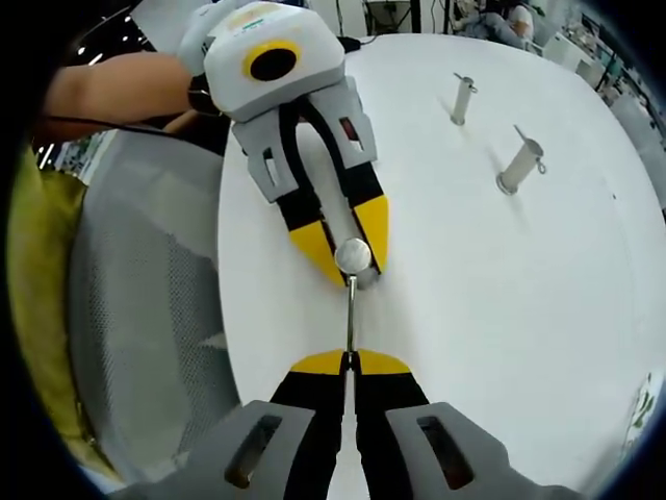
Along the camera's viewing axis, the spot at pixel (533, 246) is 0.153 m out.
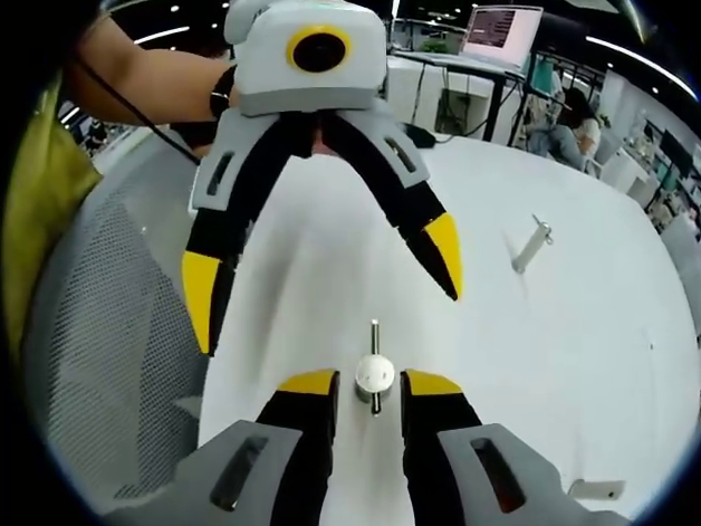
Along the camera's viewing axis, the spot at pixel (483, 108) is 1.392 m out.
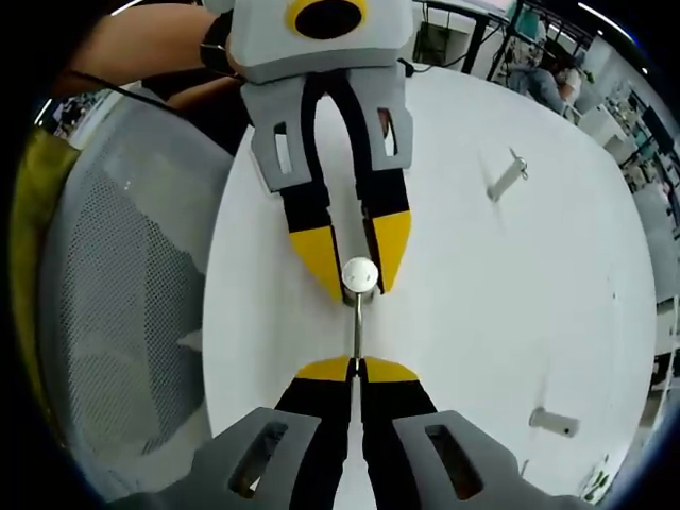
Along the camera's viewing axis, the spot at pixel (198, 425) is 0.154 m out.
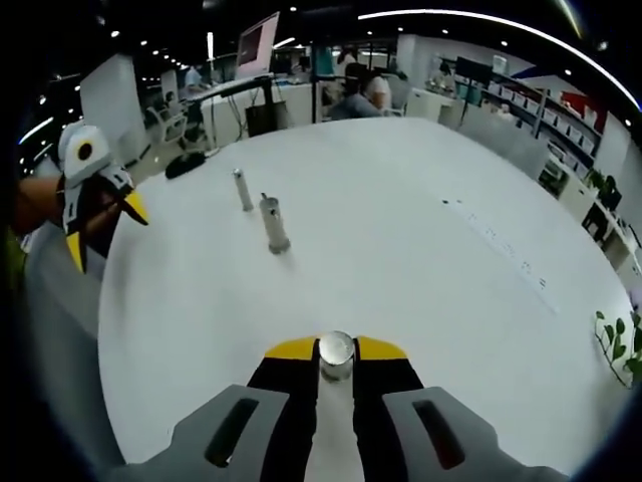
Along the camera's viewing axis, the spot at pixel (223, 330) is 0.173 m out.
